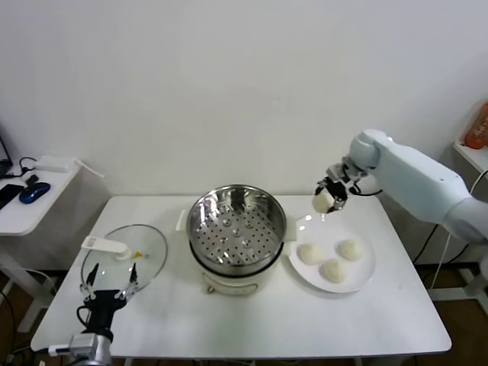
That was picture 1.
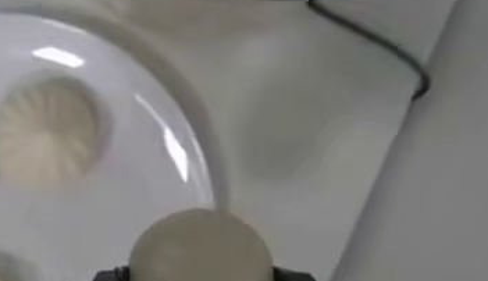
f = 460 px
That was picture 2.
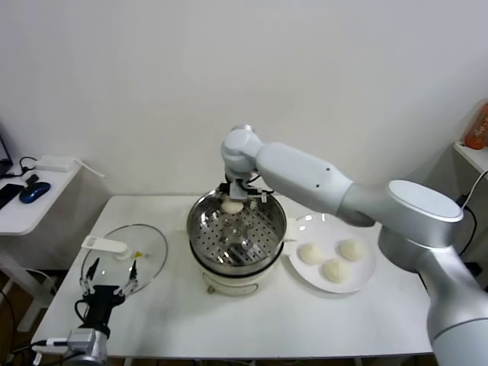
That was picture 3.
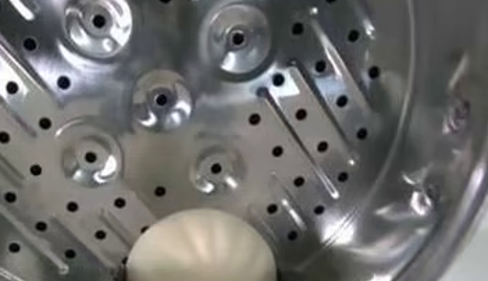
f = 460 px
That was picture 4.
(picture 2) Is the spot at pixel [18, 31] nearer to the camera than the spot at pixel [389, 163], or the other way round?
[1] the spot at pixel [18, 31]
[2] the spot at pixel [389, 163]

1

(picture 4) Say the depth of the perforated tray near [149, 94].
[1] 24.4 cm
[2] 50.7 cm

1

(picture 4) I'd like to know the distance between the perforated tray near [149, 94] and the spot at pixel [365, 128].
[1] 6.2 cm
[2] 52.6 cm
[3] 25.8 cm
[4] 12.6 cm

4

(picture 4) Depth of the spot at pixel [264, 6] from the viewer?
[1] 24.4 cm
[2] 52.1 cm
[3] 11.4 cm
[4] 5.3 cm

1

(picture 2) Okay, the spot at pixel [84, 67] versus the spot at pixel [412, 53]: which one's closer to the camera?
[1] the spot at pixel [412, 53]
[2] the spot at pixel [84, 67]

2

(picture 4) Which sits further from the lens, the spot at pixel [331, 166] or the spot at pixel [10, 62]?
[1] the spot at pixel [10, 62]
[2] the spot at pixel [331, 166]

2

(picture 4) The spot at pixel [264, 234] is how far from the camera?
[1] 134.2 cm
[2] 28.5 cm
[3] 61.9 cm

2

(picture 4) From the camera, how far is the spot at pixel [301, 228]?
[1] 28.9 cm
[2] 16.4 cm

1

